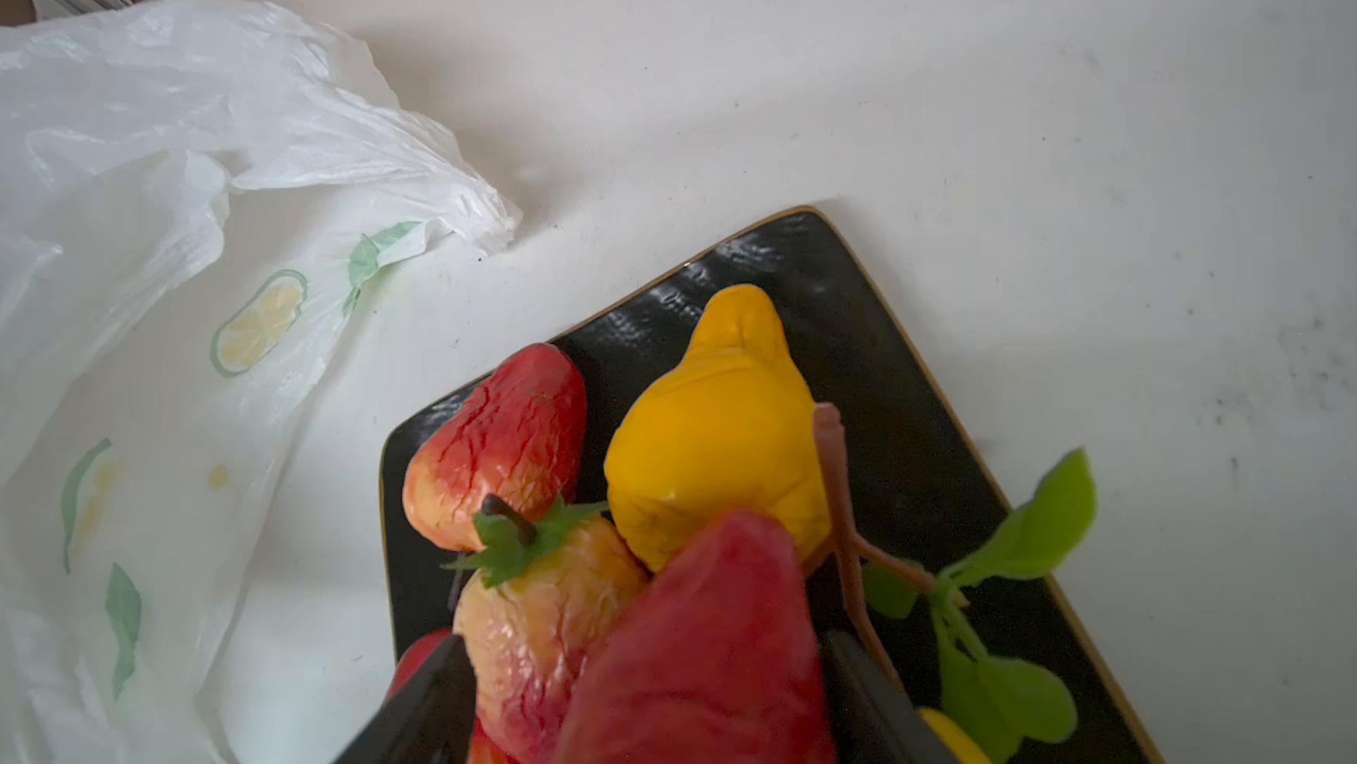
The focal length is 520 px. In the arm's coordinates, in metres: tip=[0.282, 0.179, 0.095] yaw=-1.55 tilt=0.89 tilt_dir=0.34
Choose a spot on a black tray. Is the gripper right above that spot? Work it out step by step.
Black tray: pixel (812, 265)
Spot straight below the gripper: (633, 671)
Offset right in the image: about 0.039 m
Offset up in the image: about 0.112 m
Image right, in the arm's axes = (cos(yaw), sin(yaw)) = (cos(-1.55), sin(-1.55)) = (0.021, -1.000)
Image up, in the arm's axes = (-sin(yaw), cos(yaw)) = (1.000, 0.021)
Move = offset right * image right + offset up * image up = 0.039 * (0.021, -1.000) + 0.112 * (1.000, 0.021) = (0.113, -0.037) m
Target = tip + move = (0.282, 0.179) + (0.113, -0.037) = (0.395, 0.142) m
Distance to move = sqrt(0.113^2 + (-0.037)^2) = 0.119 m
Lined up (within 0.02 m)? 0.119 >= 0.02, so no
